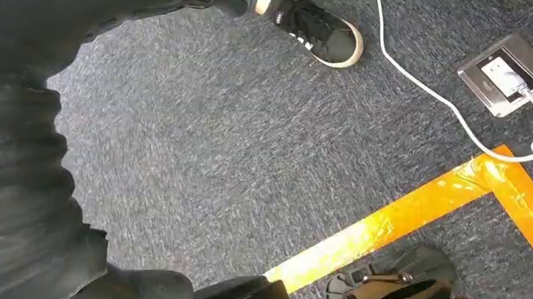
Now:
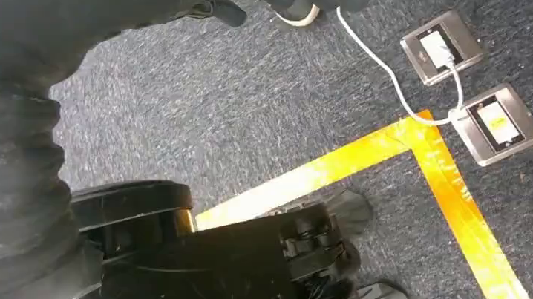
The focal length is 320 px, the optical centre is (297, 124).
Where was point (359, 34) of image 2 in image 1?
[409, 69]
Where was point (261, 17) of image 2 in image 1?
[300, 62]
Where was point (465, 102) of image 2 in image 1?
out of view
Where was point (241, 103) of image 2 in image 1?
[286, 154]
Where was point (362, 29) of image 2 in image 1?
[412, 63]
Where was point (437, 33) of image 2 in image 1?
[500, 58]
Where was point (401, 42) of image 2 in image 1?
[459, 73]
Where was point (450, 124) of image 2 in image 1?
out of view
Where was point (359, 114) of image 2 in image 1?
[422, 156]
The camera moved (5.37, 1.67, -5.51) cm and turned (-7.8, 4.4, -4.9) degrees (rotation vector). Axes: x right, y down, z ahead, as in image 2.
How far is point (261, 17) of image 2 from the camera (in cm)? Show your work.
Match in image 1: (300, 62)
Lens distortion: small
Without the rotation = (300, 62) rotated by (7.8, -4.4, 4.9) degrees = (282, 15)
Disparity in x = 282 - 261 = 21 px
Pixels from centre = 282 - 297 = -15 px
Depth = (focal length · move right - pixels from centre · move ahead) / disparity = (320 · 5.37 - (-15) · (-5.51)) / 21 = (1718.4 - 82.65) / 21 = 1635.75 / 21 = 77.9 cm
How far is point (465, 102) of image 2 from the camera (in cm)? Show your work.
Match in image 1: out of view, so can't triangulate
Depth ≈ 58.4 cm
